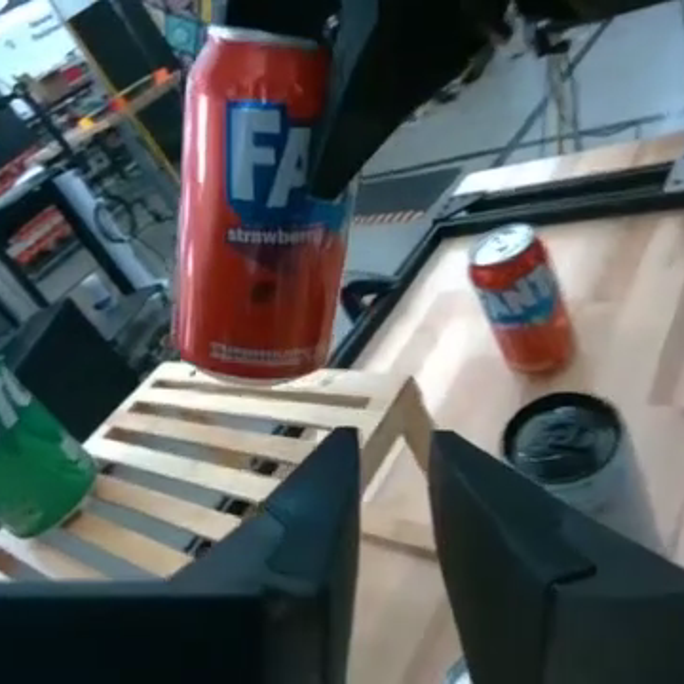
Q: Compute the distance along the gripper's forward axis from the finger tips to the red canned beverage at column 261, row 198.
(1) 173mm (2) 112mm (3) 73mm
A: 2
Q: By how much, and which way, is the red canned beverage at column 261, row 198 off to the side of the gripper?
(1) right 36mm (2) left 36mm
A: 2
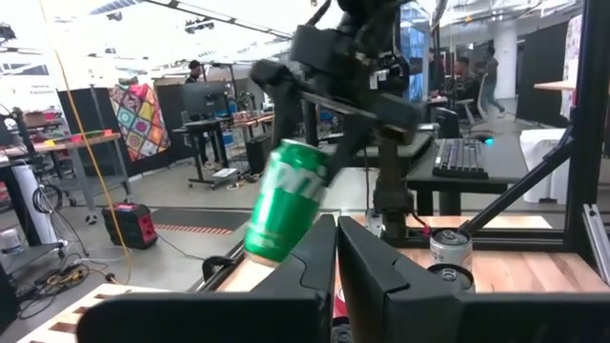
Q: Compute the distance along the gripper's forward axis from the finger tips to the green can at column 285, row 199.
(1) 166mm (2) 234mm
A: 1
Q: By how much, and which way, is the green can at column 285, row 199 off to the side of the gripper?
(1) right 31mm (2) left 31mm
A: 2
